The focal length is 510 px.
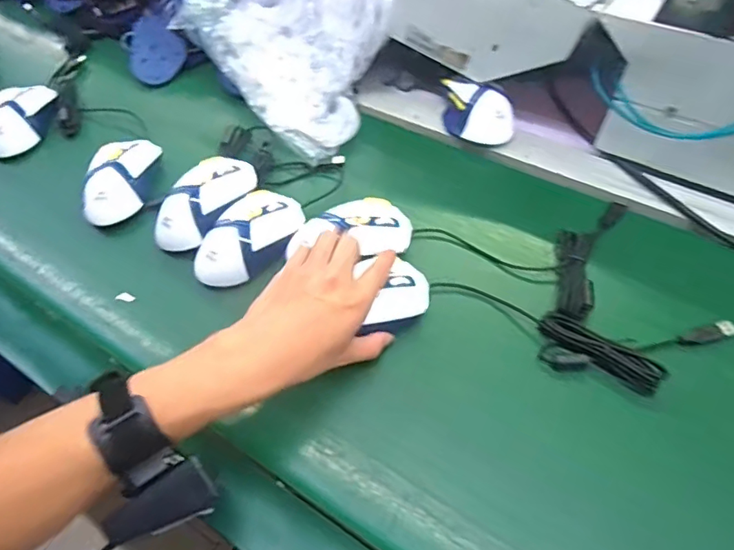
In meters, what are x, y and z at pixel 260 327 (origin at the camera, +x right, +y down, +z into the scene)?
(-0.077, 0.038, 0.363)

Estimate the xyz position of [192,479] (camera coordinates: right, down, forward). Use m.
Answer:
(-0.111, 0.129, 0.319)

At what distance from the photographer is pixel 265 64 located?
63.0 centimetres

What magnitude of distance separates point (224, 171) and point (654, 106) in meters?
0.434

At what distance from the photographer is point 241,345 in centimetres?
35.2

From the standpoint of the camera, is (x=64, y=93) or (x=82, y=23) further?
(x=82, y=23)

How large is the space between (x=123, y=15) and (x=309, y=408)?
0.718 meters

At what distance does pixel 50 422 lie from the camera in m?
0.310

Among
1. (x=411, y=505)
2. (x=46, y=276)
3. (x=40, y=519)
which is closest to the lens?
(x=40, y=519)

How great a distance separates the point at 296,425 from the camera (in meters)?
0.411

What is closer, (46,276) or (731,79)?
(731,79)

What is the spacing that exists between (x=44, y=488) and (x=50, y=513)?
19 mm

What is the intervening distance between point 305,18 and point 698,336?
56.5 cm

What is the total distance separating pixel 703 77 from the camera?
18.54 inches

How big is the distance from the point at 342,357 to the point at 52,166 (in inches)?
18.79

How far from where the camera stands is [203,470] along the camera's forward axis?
0.323 meters

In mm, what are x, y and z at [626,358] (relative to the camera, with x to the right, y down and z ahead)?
(210, 68, 428)

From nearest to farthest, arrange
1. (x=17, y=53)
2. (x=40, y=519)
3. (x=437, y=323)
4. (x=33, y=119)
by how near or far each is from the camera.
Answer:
(x=40, y=519) < (x=437, y=323) < (x=33, y=119) < (x=17, y=53)

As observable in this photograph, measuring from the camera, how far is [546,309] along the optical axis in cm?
46.4

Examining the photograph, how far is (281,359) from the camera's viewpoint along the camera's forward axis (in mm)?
354

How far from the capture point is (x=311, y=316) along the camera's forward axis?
0.370m

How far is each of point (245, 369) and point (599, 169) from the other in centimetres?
44.4

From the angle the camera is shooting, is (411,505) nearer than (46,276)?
Yes
